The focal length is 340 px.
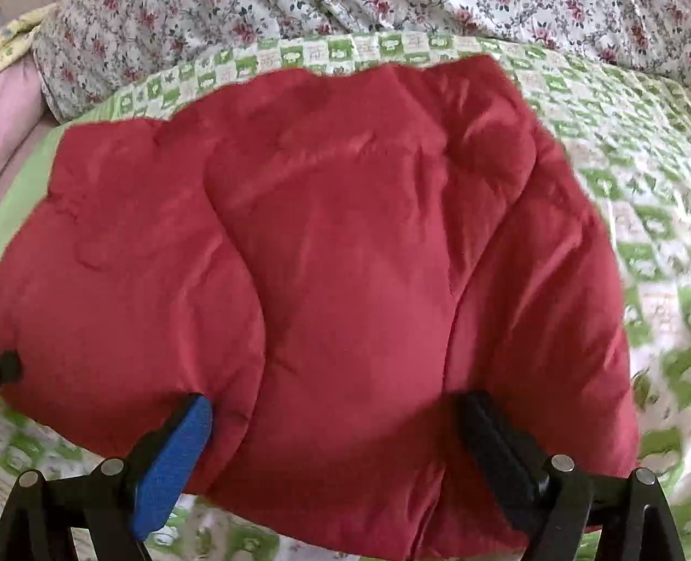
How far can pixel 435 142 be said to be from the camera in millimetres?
154

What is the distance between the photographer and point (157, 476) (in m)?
0.063

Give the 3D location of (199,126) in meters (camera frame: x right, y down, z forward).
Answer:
(-0.101, -0.110, 0.204)

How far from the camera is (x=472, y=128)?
15.7 centimetres

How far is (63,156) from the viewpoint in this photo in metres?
0.240

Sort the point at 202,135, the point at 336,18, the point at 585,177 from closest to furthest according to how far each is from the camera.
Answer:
1. the point at 202,135
2. the point at 585,177
3. the point at 336,18

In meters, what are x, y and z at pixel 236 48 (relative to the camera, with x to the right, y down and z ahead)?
(-0.185, -0.409, 0.465)

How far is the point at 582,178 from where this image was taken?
9.41 inches

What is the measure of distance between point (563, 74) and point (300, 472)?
582 mm

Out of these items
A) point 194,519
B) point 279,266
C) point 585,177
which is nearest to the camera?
point 279,266

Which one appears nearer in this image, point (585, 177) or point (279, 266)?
point (279, 266)

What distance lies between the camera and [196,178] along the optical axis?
161 mm

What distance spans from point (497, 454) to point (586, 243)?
9.2 cm

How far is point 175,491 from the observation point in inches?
2.74

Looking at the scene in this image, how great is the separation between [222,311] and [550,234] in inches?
5.15

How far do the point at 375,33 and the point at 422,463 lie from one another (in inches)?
22.94

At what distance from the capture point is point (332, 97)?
167 millimetres

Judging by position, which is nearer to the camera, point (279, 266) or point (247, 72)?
point (279, 266)

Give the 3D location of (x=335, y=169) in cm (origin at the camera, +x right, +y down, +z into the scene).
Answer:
(-0.4, -4.8, 14.1)

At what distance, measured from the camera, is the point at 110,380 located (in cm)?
10.6

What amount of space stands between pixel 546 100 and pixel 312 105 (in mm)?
349

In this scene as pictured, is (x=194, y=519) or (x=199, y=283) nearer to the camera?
(x=199, y=283)
